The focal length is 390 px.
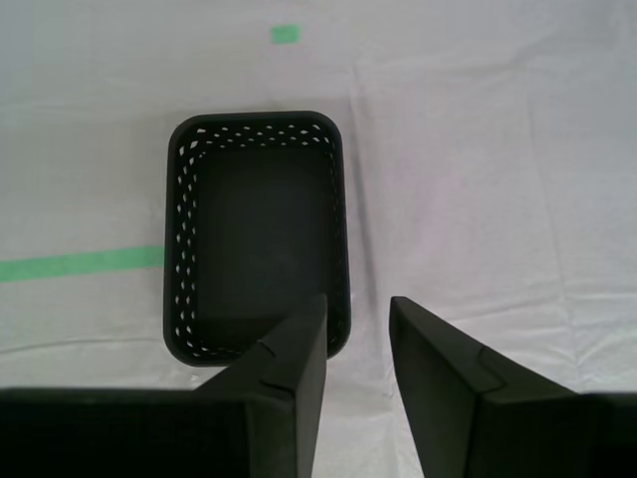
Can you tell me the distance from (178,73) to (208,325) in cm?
24.1

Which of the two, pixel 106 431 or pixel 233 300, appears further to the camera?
pixel 233 300

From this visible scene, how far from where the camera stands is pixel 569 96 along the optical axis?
0.371 m

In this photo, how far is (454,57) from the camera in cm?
37.6

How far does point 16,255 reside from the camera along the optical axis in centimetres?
34.1

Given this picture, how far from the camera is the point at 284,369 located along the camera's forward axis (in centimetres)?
6.4

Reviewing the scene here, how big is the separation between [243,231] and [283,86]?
14.5cm

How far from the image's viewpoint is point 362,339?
1.090 ft

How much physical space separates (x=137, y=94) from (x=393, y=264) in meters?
0.290

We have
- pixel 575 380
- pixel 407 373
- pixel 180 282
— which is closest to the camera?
pixel 407 373

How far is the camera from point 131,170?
0.354 metres

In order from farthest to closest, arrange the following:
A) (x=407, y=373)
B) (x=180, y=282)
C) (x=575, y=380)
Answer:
(x=575, y=380)
(x=180, y=282)
(x=407, y=373)

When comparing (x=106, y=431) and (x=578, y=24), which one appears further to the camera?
(x=578, y=24)

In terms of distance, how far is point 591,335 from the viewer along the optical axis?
336 mm

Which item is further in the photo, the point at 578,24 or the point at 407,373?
the point at 578,24

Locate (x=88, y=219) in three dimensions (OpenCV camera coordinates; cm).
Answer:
(-21.5, -2.0, 34.7)

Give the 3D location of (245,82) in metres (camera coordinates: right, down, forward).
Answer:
(-0.077, -0.153, 0.369)

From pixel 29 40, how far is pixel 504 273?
50.2 cm

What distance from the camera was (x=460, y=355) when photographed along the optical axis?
7.0cm

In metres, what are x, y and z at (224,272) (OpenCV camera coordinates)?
(-0.089, 0.027, 0.339)

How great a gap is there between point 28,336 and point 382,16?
44.1 centimetres

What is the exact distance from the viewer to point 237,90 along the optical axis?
368mm

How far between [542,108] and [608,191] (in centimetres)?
9.9
